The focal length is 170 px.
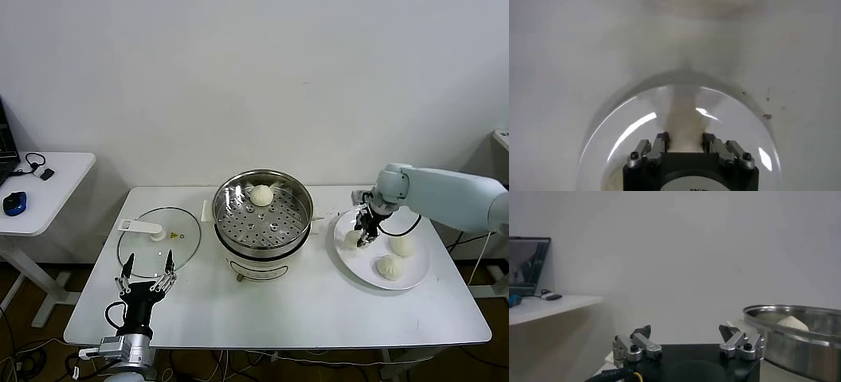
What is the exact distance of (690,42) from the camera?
0.927ft

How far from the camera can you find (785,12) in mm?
294

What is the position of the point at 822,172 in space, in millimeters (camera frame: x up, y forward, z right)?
(-138, 305, 263)

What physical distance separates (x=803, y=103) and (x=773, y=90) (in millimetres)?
62

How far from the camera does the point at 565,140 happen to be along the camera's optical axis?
27.0 cm

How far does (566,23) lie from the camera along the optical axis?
26.9 cm

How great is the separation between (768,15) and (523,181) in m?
0.485

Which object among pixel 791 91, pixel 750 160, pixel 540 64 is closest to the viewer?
pixel 750 160

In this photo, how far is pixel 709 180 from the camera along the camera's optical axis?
127 millimetres

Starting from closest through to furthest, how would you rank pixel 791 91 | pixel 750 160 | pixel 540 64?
pixel 750 160
pixel 540 64
pixel 791 91

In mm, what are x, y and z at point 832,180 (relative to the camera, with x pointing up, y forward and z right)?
(-151, 306, 281)

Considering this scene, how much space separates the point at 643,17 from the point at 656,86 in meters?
0.114

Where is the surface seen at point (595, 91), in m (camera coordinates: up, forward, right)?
(0.008, 0.273, -0.131)

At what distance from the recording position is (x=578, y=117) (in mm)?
272

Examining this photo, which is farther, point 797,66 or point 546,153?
point 797,66

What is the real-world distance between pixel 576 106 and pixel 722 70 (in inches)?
9.72

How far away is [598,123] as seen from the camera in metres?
0.275

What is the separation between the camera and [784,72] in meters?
0.296

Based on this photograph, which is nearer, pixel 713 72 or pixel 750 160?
pixel 750 160

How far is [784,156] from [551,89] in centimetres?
41.0

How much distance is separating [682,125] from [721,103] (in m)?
0.072

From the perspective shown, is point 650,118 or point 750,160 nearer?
point 750,160

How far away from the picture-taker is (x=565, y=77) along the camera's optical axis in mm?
269
